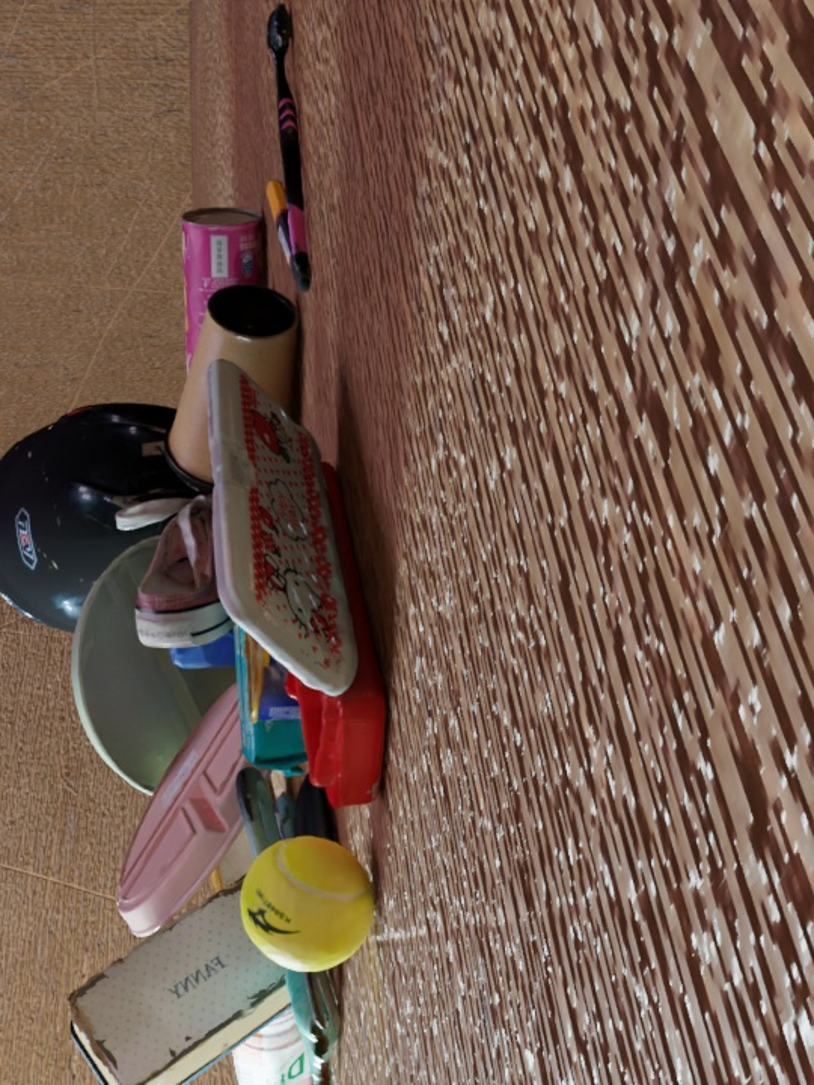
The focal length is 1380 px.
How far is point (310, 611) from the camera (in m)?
0.640
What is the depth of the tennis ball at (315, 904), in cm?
68.1
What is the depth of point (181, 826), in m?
1.041
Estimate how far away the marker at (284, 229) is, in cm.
87.2
